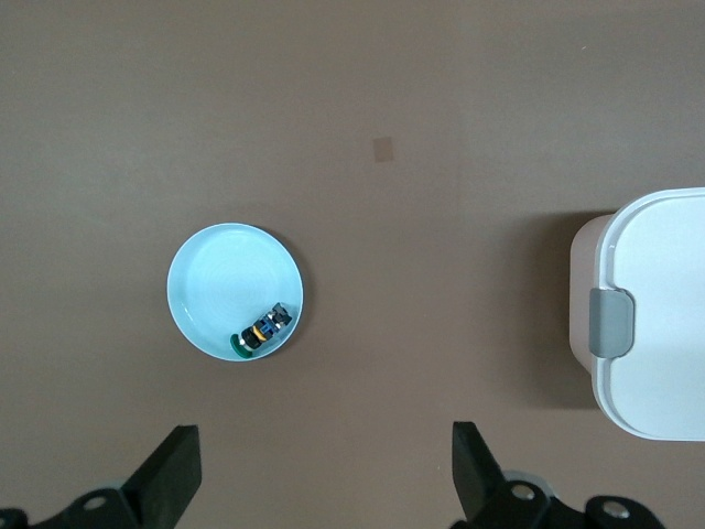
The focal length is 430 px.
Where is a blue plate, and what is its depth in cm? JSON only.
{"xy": [220, 277], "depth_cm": 58.0}
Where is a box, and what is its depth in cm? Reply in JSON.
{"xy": [655, 314], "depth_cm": 38.0}
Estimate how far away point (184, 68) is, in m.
0.550
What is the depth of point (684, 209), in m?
0.366
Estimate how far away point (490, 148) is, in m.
0.523
